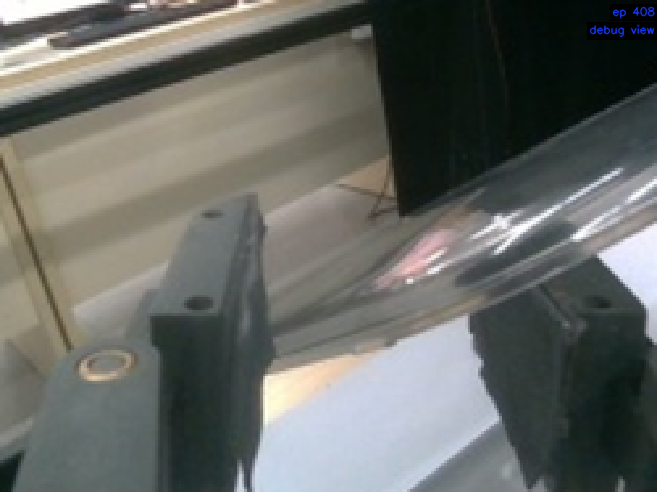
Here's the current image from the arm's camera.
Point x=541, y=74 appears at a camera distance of 1.4 m.
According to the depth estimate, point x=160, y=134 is 1.4 m from the camera.
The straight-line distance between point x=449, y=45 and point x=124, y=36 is 0.7 m.
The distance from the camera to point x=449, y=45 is 1.4 m.
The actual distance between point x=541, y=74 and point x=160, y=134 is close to 0.8 m.
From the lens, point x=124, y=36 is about 1.4 m away.
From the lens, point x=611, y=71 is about 1.3 m away.
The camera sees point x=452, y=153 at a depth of 1.5 m.
